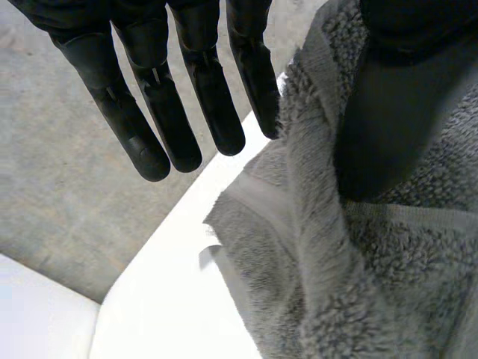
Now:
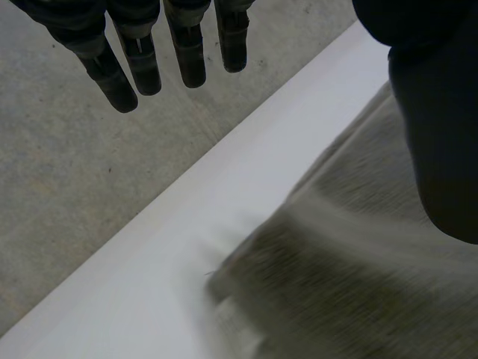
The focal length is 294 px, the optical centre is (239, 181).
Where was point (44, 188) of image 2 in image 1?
[118, 164]
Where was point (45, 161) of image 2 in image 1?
[113, 140]
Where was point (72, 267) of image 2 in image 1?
[153, 228]
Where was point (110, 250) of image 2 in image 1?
[180, 209]
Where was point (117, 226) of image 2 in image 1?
[183, 189]
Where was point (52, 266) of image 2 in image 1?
[137, 228]
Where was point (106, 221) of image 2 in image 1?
[173, 186]
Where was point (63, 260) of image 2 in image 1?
[144, 223]
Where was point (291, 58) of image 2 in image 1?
out of view
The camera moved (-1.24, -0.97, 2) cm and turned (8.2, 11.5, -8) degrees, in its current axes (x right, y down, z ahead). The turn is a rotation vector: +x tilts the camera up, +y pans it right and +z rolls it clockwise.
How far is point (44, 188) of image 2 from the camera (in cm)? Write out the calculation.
Same point in image 1: (118, 164)
Lens distortion: small
Without the rotation = (118, 164) rotated by (-8.2, -11.5, 8) degrees = (43, 184)
Parallax in y = 184 - 188 = -4 px, too small to triangulate
Depth by eye ≈ 50.7 cm
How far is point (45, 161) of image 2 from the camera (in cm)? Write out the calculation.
Same point in image 1: (113, 140)
Lens distortion: small
Without the rotation = (113, 140) rotated by (-8.2, -11.5, 8) degrees = (43, 157)
Parallax in y = 157 - 161 = -4 px, too small to triangulate
Depth by eye ≈ 50.4 cm
